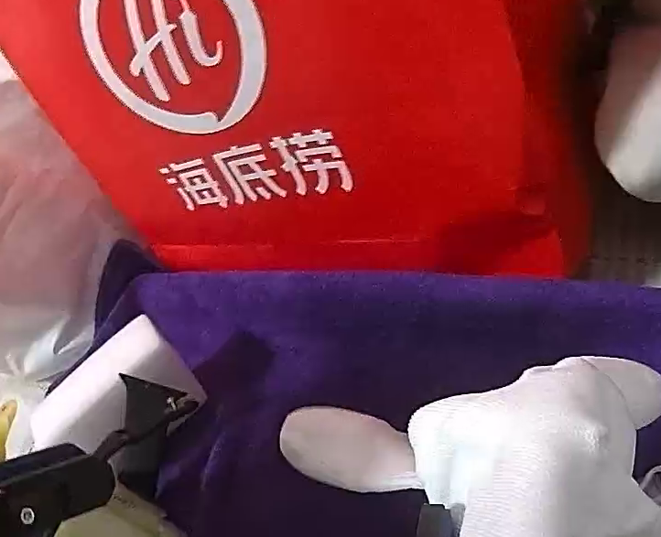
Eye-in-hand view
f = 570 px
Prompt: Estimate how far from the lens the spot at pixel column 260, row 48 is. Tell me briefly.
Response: Around 174 mm.

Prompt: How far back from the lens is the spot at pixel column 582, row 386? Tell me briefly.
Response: Somewhere near 103 mm.

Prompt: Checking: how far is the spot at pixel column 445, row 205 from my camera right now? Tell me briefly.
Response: Approximately 192 mm.

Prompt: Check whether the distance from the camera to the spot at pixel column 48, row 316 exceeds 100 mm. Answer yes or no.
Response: Yes

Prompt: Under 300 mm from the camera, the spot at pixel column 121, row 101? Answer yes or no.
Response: Yes

